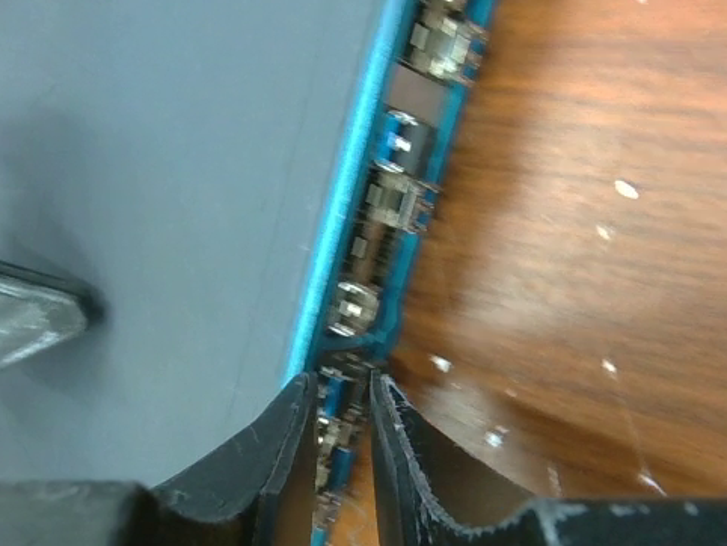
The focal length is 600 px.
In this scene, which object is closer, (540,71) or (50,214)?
(540,71)

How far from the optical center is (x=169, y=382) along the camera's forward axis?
0.18 meters

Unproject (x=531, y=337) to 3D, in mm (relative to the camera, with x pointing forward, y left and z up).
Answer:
(155, -44, -17)

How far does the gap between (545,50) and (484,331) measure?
0.07 meters

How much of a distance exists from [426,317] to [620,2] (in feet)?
0.30

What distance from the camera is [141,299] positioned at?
7.51 inches

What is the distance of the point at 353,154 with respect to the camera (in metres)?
0.14

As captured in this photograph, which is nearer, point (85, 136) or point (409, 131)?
point (409, 131)

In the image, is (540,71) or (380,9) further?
(540,71)

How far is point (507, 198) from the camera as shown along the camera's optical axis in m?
0.16

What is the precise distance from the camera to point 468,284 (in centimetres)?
16.7

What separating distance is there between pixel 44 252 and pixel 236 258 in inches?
4.52

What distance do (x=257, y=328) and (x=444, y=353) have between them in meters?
0.05

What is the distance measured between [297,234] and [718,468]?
0.11m

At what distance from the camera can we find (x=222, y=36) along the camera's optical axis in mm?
167

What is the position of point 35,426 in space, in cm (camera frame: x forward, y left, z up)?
(24.0, 13.8, -6.4)

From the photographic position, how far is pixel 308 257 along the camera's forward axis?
5.75 inches

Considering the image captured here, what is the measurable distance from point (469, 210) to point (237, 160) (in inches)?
2.56

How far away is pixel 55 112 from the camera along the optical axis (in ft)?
0.74

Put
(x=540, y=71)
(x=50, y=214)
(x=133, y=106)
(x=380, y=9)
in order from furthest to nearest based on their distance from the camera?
(x=50, y=214) → (x=133, y=106) → (x=540, y=71) → (x=380, y=9)

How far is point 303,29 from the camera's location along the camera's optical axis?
148mm

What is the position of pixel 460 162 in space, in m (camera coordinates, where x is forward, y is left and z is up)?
(0.168, -0.027, 0.031)

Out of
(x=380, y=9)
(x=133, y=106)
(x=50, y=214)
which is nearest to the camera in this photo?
(x=380, y=9)
